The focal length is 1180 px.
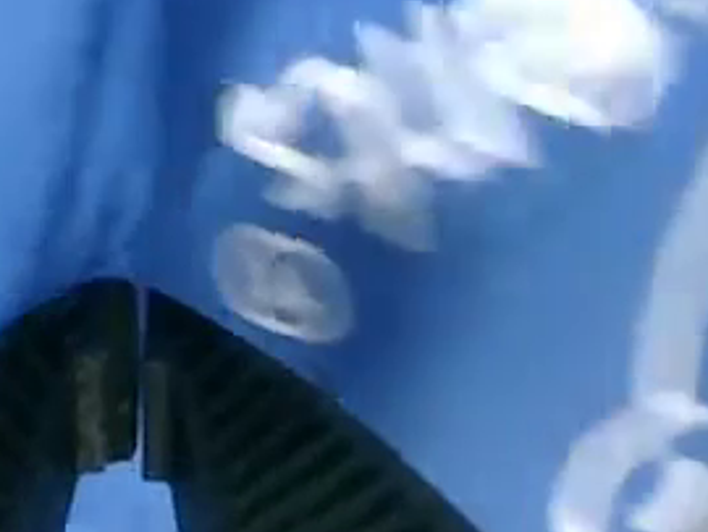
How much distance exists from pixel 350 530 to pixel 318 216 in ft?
0.138

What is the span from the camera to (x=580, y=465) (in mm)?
142

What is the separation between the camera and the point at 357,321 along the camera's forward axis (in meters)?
0.135

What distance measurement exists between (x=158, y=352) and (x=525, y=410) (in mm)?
45

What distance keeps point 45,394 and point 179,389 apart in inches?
0.50

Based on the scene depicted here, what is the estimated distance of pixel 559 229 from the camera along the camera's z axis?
131mm

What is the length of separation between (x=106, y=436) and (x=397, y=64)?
0.048m

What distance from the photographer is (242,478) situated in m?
0.101

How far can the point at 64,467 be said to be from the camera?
11.4cm

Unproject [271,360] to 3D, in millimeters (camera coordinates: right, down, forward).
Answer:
(-8, 9, 117)

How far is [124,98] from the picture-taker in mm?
121

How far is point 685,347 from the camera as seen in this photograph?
0.137 meters

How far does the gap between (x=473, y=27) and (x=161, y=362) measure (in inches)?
1.82

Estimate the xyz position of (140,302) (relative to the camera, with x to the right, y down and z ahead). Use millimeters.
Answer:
(-23, 4, 128)

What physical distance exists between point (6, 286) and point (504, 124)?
0.058 m

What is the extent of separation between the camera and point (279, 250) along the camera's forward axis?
13.1 centimetres

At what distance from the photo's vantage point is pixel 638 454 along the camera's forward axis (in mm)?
142

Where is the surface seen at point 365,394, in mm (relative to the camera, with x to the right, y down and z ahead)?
(1, 15, 139)
